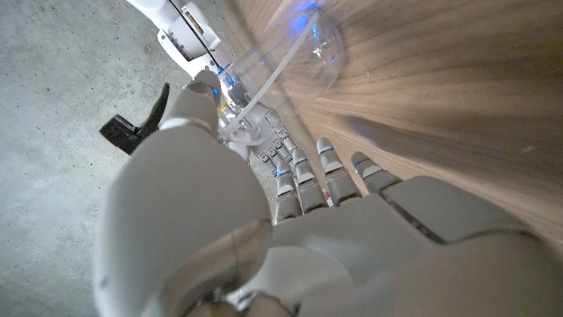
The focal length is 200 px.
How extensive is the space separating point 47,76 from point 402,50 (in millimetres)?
1056

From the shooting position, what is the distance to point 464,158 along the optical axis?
117 millimetres

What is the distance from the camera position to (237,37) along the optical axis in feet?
1.740

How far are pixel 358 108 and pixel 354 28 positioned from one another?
0.074 meters

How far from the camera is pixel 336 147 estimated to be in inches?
13.39

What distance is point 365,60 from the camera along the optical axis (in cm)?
14.0

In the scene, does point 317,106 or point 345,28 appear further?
point 317,106

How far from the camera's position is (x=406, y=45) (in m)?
0.104

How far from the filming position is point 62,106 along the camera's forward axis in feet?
2.330

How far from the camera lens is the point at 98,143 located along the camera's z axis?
770 mm

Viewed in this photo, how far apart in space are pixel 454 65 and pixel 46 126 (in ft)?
3.688

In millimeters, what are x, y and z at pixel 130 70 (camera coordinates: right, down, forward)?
(-539, -313, 719)

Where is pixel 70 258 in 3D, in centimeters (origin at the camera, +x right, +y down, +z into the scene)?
(-93.8, 39.5, 89.0)

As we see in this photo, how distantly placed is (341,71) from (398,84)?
61 millimetres

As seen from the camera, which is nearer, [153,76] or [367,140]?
[367,140]

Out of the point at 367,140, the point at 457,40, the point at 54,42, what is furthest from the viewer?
the point at 54,42

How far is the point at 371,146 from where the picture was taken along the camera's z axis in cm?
21.5
